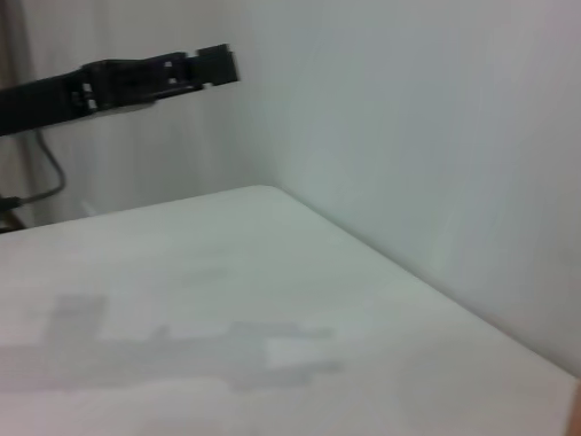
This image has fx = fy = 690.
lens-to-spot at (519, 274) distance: 56.0cm
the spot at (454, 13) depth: 55.7cm
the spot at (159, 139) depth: 113.3cm
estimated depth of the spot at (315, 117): 75.4cm
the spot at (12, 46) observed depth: 178.0cm
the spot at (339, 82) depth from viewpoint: 70.4cm
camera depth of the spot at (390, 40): 62.7cm
